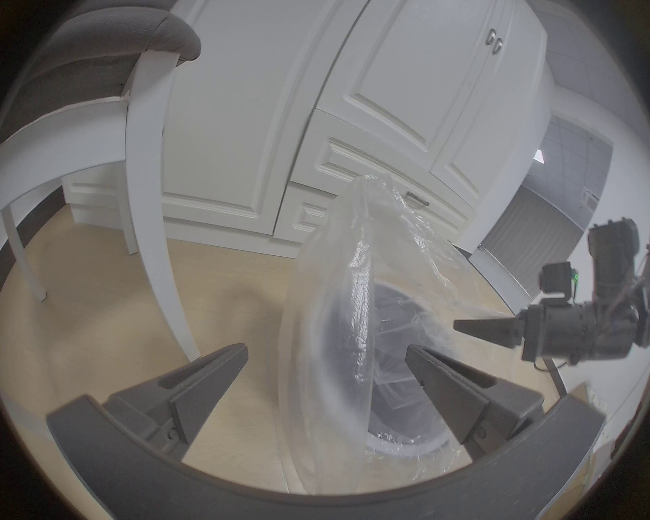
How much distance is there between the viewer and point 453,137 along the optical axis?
40.5 centimetres

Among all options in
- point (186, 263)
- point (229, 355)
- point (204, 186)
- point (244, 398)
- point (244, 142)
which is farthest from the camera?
point (186, 263)

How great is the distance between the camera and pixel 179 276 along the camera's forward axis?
373 mm

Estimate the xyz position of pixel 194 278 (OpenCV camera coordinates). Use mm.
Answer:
(-339, 45, 393)

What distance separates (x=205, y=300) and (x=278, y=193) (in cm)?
32.6

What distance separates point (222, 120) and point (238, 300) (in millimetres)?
424

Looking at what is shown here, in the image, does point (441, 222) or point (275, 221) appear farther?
point (441, 222)

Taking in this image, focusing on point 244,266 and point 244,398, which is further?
point 244,266

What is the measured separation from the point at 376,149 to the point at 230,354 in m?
0.497

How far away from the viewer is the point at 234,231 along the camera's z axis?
48.6cm

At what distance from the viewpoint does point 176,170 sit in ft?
1.055

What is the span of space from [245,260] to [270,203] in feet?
0.642

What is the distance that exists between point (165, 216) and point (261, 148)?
0.334m

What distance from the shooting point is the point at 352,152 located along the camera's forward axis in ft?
1.286

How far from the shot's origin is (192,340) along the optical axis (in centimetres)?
22.7

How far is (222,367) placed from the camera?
65mm

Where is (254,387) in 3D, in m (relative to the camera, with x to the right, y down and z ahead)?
(-0.134, 0.239, 0.272)

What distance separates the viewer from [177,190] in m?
0.354

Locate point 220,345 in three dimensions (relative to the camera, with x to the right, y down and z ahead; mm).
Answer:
(-214, 174, 307)

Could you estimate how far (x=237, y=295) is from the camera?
1.359ft

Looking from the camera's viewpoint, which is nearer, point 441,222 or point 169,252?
point 169,252

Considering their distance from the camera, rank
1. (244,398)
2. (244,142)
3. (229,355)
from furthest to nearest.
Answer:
(244,142) → (244,398) → (229,355)

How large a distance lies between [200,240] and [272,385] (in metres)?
0.458
